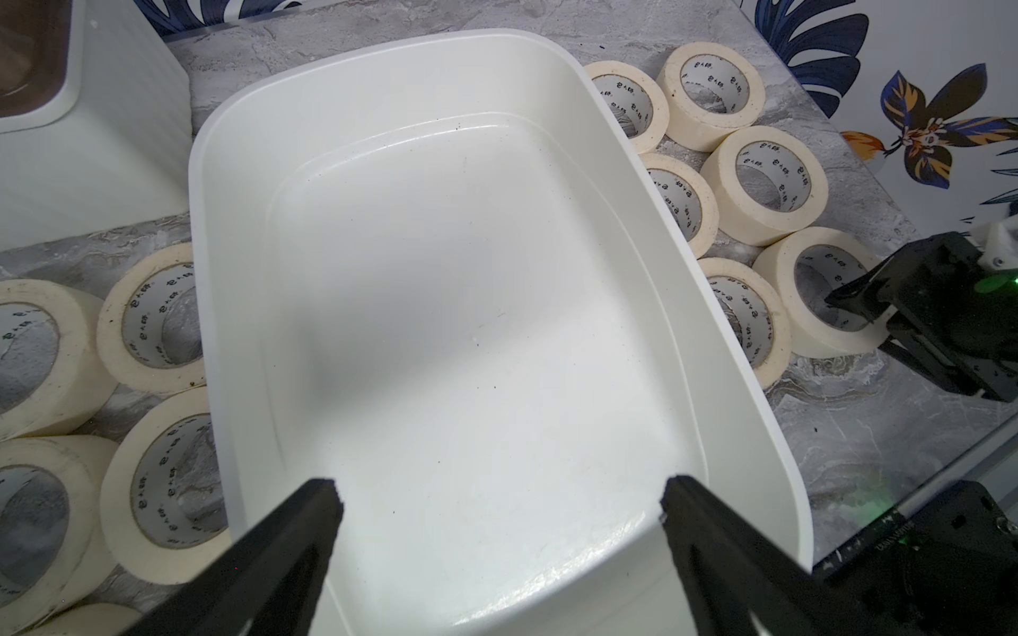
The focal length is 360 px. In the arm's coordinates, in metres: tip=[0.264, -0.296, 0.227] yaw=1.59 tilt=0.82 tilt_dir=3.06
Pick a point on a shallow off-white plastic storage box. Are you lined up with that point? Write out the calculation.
Shallow off-white plastic storage box: pixel (472, 347)
Where the gripper would land if it went straight down: (475, 456)
Offset right in the image ≈ -0.004 m
Offset up in the image ≈ 0.084 m
Image right, in the arm's axes = (cos(yaw), sin(yaw)) = (cos(1.59), sin(1.59)) = (-0.019, 1.000)
Image up, in the arm's axes = (-sin(yaw), cos(yaw)) = (-1.000, -0.019)
Move = offset right × image right + offset up × image up = -0.004 × (-0.019, 1.000) + 0.084 × (-1.000, -0.019) = (-0.084, -0.006) m
Target = tip + move = (0.264, -0.296) + (-0.084, -0.006) = (0.180, -0.302) m
Distance to move = √((-0.084)² + (-0.006)²) = 0.084 m
Lined up (within 0.02 m)? 0.084 ≥ 0.02, so no
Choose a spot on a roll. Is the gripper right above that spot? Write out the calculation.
Roll: pixel (761, 149)
Where the gripper would land if it went straight down: (475, 456)
Offset right in the image ≈ 0.300 m
Offset up in the image ≈ 0.283 m
Image right, in the arm's axes = (cos(yaw), sin(yaw)) = (cos(1.59), sin(1.59)) = (-0.019, 1.000)
Image up, in the arm's axes = (-sin(yaw), cos(yaw)) = (-1.000, -0.019)
Move = offset right × image right + offset up × image up = 0.300 × (-0.019, 1.000) + 0.283 × (-1.000, -0.019) = (-0.289, 0.295) m
Target = tip + move = (0.264, -0.296) + (-0.289, 0.295) = (-0.025, -0.001) m
Distance to move = √((-0.289)² + 0.295²) = 0.413 m
Lined up (within 0.02 m)? 0.413 ≥ 0.02, so no
